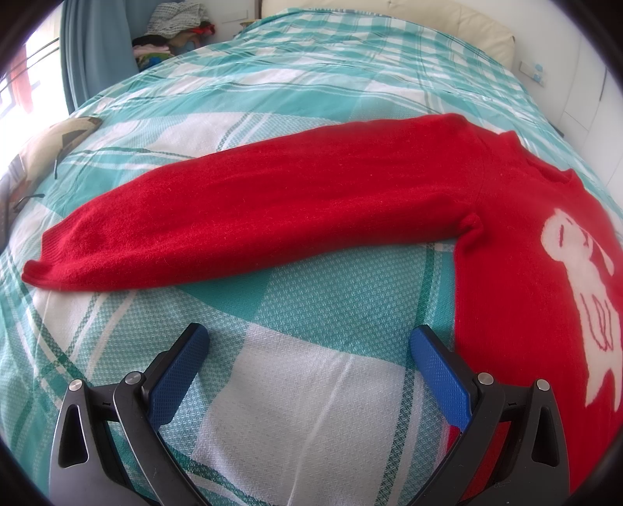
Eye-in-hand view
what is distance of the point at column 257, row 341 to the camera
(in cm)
8.7 cm

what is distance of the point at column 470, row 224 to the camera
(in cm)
11.3 cm

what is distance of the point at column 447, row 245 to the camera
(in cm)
11.9 cm

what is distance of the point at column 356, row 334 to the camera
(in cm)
9.0 cm

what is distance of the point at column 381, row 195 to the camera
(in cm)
12.6 cm

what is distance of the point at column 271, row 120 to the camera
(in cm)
18.5 cm

